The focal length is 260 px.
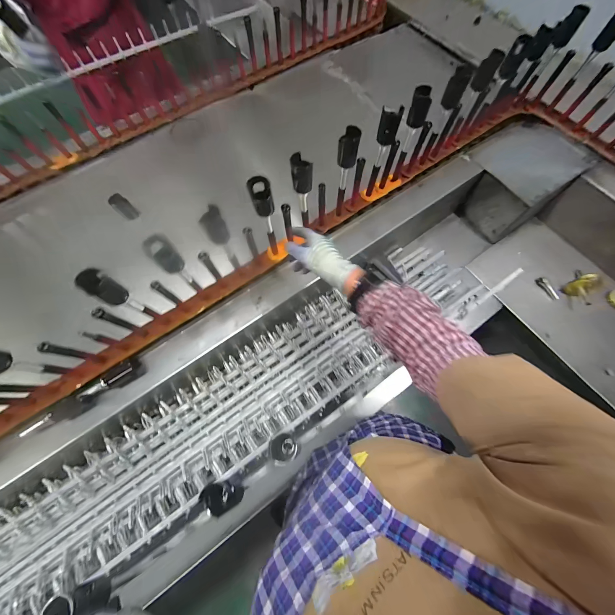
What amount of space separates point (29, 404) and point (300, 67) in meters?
1.260

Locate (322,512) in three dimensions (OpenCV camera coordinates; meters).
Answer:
(0.016, 0.219, 0.282)

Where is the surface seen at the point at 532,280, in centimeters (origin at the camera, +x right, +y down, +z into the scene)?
(73.4, -8.7, 86.0)

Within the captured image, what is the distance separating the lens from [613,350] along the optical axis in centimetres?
89.8

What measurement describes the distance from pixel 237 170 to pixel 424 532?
44.60 inches

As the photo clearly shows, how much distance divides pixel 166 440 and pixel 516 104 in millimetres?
1361

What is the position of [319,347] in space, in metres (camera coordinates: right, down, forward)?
(0.031, 0.109, 0.714)

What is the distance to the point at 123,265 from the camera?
0.840 metres

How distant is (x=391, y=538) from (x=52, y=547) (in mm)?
759

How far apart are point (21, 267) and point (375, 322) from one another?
1085 millimetres

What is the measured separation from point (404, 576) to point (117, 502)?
0.675m

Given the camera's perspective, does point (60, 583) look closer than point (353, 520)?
No

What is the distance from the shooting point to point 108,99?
0.761 meters

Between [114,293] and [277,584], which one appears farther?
[114,293]

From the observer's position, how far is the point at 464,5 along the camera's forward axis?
40.26 inches

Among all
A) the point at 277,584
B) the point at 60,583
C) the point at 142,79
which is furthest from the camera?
the point at 142,79

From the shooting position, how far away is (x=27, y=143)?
0.738 meters

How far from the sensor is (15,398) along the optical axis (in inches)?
20.61

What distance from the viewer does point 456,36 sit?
1.029 meters

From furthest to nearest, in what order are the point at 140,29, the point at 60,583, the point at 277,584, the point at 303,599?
the point at 140,29
the point at 60,583
the point at 277,584
the point at 303,599

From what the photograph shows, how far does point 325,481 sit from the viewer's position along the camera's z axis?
30.9 centimetres

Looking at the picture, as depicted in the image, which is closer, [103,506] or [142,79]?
[103,506]

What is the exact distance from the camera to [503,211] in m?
0.800
